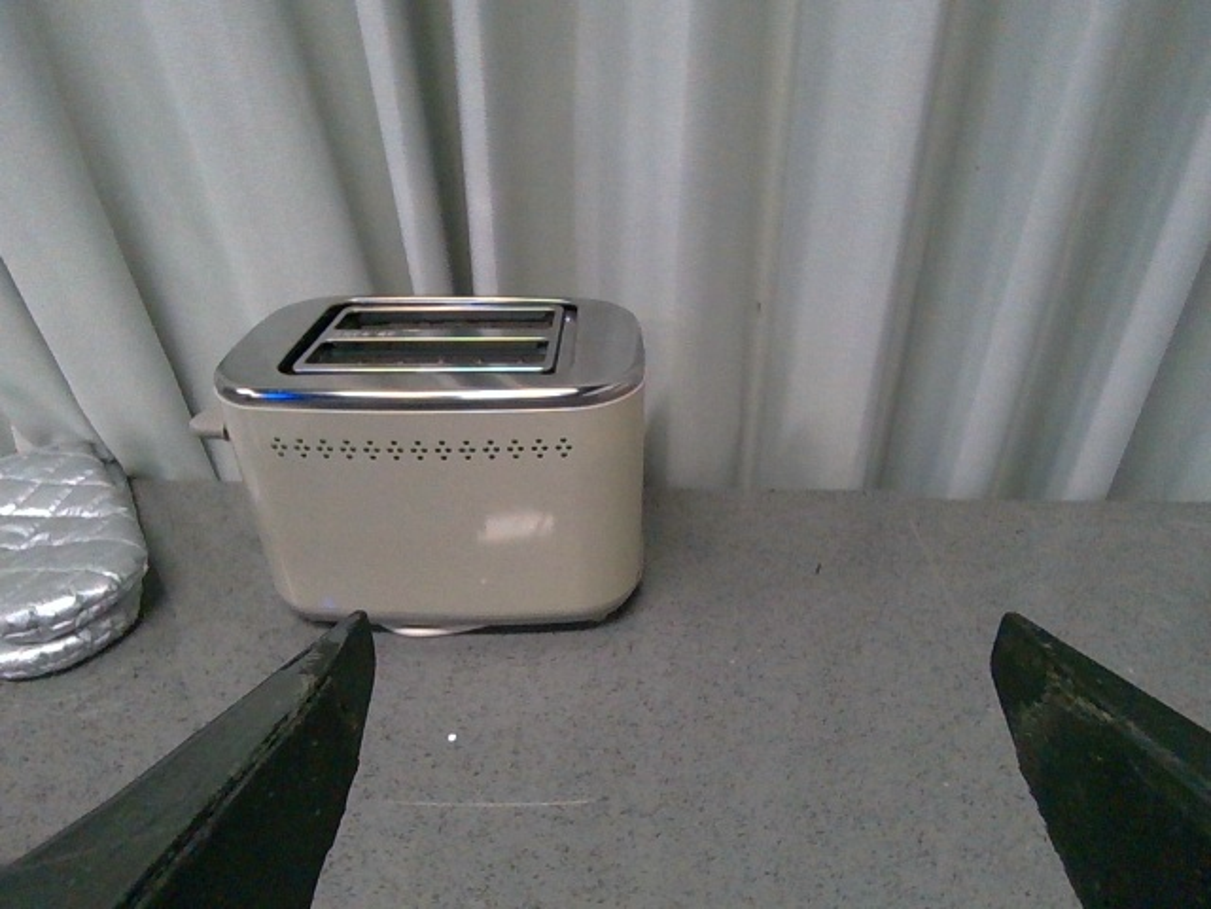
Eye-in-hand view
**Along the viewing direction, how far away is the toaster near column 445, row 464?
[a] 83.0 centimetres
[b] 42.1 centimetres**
[b]

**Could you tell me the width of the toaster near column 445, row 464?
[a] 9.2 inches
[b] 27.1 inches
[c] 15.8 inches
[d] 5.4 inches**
[a]

